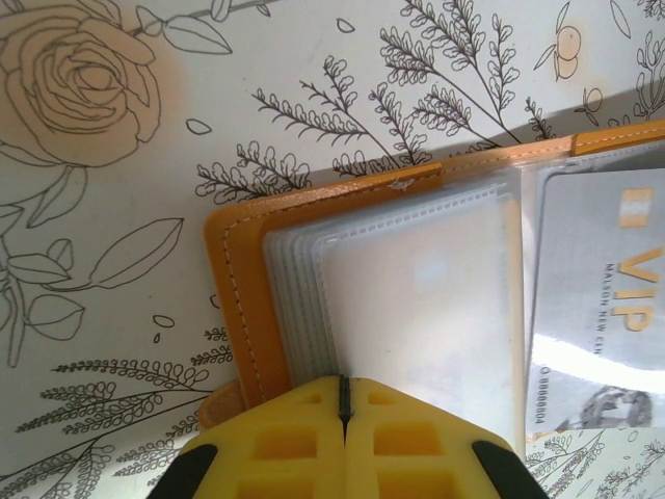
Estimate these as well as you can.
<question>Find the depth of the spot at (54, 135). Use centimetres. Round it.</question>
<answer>7 cm.</answer>
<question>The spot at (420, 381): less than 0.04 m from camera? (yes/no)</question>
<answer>No.</answer>
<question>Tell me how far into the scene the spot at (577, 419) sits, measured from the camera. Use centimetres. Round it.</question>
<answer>14 cm.</answer>
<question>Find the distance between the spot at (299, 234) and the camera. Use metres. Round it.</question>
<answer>0.08 m.</answer>
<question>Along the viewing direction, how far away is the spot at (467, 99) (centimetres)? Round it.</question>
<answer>10 cm.</answer>
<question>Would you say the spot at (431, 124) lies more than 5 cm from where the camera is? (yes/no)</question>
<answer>Yes.</answer>
